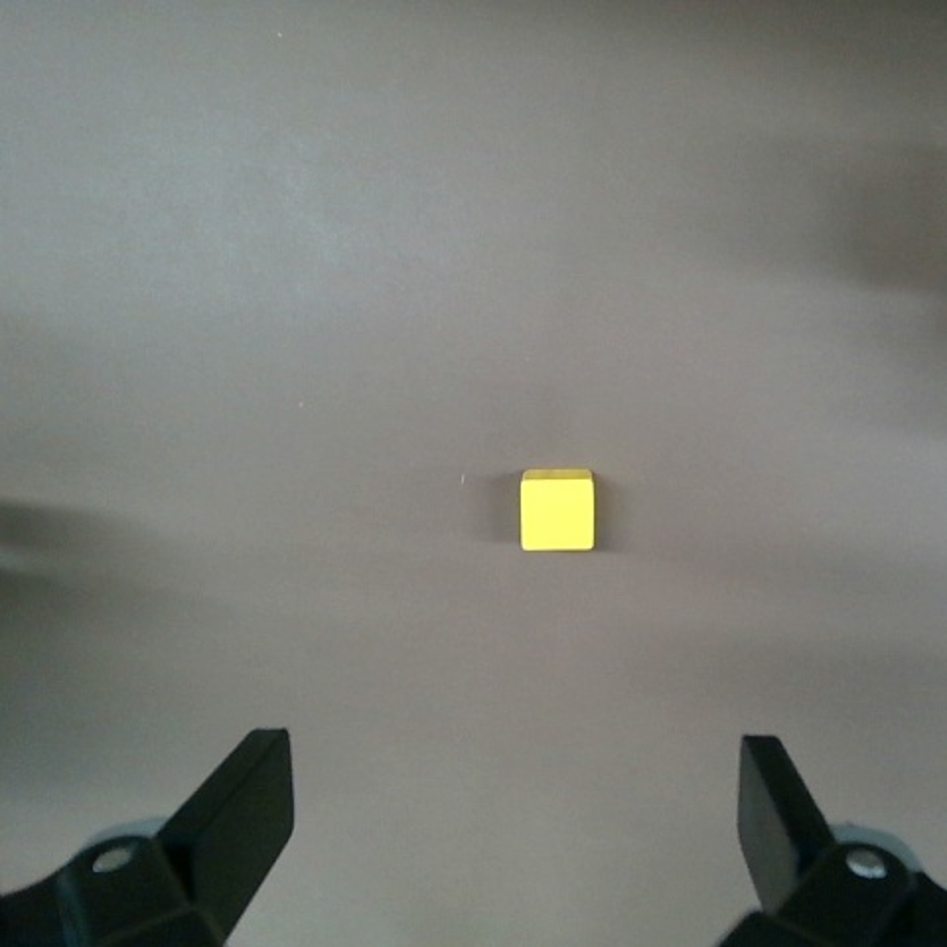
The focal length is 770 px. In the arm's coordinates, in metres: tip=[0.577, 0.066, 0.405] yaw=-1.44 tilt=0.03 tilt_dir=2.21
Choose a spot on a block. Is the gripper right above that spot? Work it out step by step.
Block: pixel (557, 513)
Going straight down, the gripper lands at: (565, 496)
Error right in the picture ≈ -0.006 m
Error up in the picture ≈ -0.012 m
Picture right, in the arm's axes = (cos(yaw), sin(yaw)) = (cos(-1.44), sin(-1.44)) = (0.130, -0.991)
Picture up, in the arm's axes = (-sin(yaw), cos(yaw)) = (0.991, 0.130)
Move = error right · picture right + error up · picture up = -0.006 · (0.130, -0.991) + (-0.012) · (0.991, 0.130) = (-0.013, 0.004) m
New position = tip + move = (0.577, 0.066) + (-0.013, 0.004) = (0.564, 0.070) m
Distance to move = √((-0.013)² + 0.004²) = 0.014 m
Lined up (within 0.02 m)? 0.014 < 0.02, so yes
